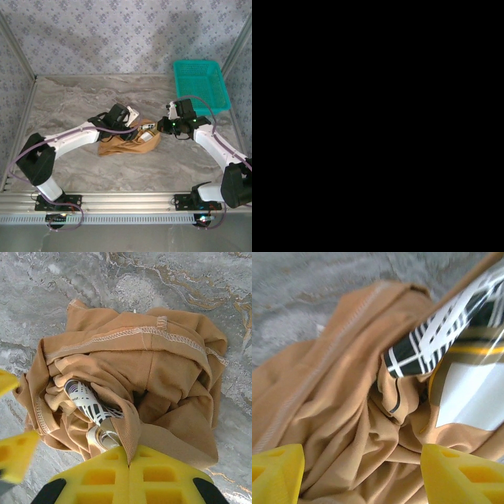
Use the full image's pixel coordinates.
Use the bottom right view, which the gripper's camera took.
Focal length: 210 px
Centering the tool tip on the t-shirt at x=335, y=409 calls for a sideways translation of 17 mm left.
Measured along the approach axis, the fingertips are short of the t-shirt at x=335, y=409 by 41 mm.
